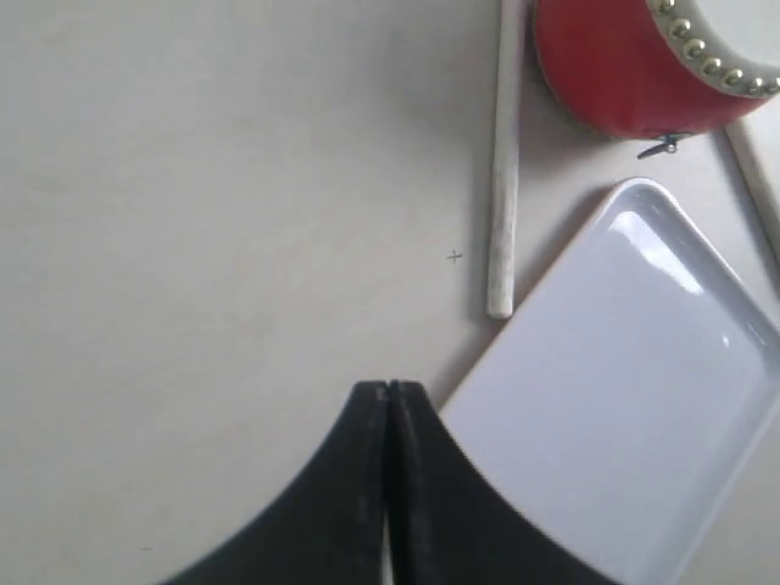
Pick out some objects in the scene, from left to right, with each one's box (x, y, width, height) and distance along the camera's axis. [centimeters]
1. white plastic tray: [442, 178, 338, 407]; 36.8 cm
2. wooden drumstick: [486, 0, 40, 319]; 34.7 cm
3. red drum: [534, 0, 246, 138]; 28.9 cm

